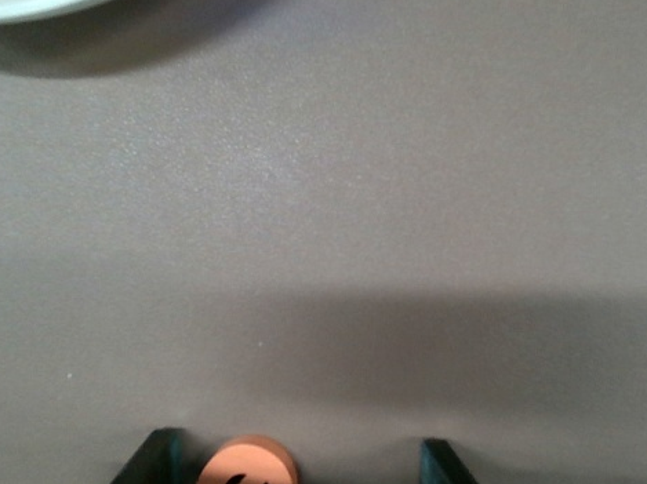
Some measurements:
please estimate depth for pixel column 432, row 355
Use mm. about 144 mm
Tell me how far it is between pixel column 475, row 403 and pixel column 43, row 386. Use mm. about 122 mm
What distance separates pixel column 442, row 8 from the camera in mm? about 144 mm
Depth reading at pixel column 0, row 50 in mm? about 154 mm
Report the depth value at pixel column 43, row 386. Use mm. about 154 mm
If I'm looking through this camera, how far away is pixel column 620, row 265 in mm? about 139 mm
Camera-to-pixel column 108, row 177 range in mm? about 152 mm
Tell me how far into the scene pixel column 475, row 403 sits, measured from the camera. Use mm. about 143 mm
